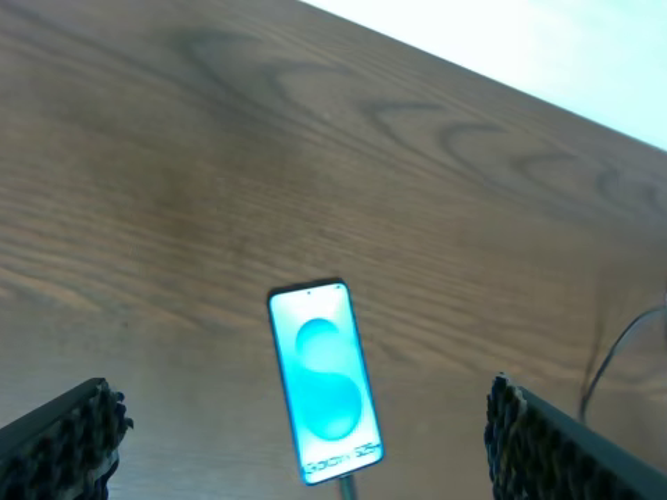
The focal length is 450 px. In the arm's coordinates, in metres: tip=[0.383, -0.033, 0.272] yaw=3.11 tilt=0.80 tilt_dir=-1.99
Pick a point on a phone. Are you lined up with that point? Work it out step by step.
Phone: at (338, 443)
Going straight down, the gripper lands at: (171, 384)
Error right in the picture ≈ 0.137 m
Error up in the picture ≈ -0.046 m
Picture right, in the arm's axes = (cos(yaw), sin(yaw)) = (cos(3.11), sin(3.11)) = (-1.000, 0.032)
Picture up, in the arm's axes = (-sin(yaw), cos(yaw)) = (-0.032, -1.000)
Move = error right × picture right + error up × picture up = 0.137 × (-1.000, 0.032) + (-0.046) × (-0.032, -1.000) = (-0.136, 0.050) m
Goal = tip + move = (0.383, -0.033) + (-0.136, 0.050) = (0.247, 0.017) m
Distance to move = √((-0.136)² + 0.050²) = 0.145 m
Lined up (within 0.02 m)? 0.145 ≥ 0.02, so no
